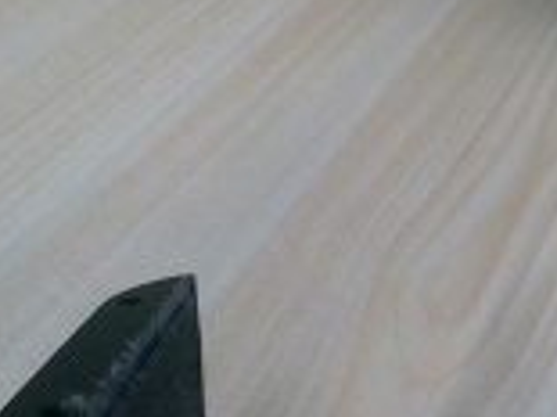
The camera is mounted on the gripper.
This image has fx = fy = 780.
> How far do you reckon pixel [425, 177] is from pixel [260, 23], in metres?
0.055
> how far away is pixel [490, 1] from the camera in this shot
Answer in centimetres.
21.1
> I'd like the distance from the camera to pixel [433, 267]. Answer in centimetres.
14.9
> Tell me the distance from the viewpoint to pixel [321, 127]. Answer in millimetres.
169
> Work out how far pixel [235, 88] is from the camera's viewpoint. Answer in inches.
6.7
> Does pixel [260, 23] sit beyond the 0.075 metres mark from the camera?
Yes.
